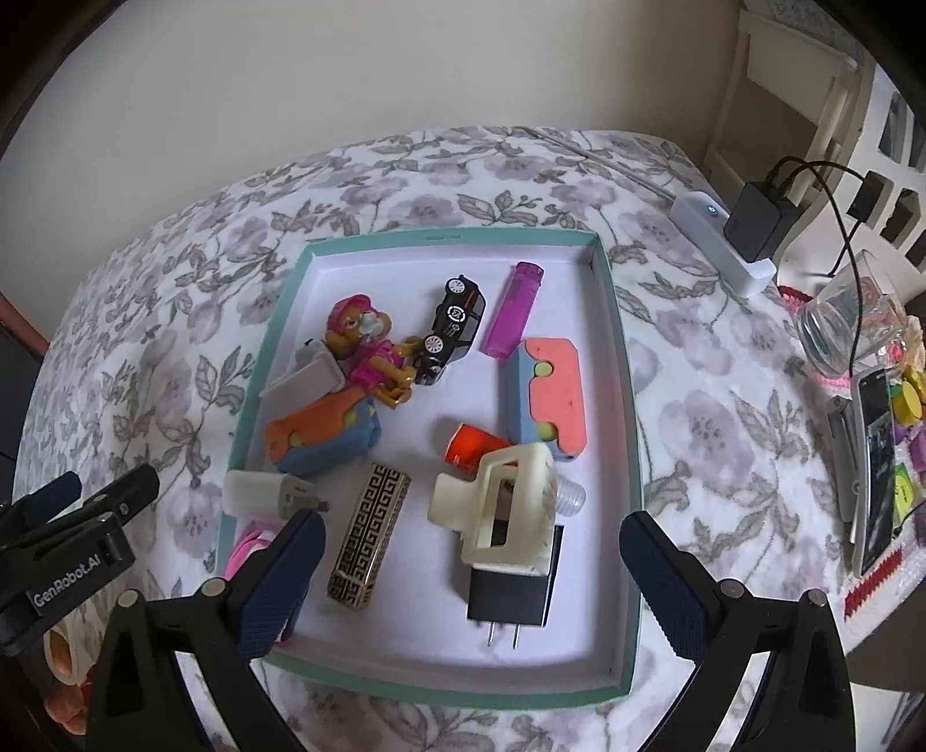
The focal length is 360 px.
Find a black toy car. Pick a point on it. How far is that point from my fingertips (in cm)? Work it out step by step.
Where the fingertips would meet: pixel (472, 505), depth ≈ 12.9 cm
Black toy car: pixel (458, 317), depth ≈ 20.1 cm
Forward = object depth - fingertip depth = 20.1 - 12.9 = 7.2 cm
Right of the fingertips ≈ -0.8 cm
Down from the fingertips ≈ -8.9 cm
Distance = sqrt(forward^2 + right^2 + down^2) = sqrt(7.2^2 + (-0.8)^2 + (-8.9)^2) = 11.5 cm
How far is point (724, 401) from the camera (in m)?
0.200
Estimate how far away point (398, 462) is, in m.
0.200
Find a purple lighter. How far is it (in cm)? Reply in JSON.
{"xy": [506, 330], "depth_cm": 21.7}
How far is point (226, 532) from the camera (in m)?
0.165
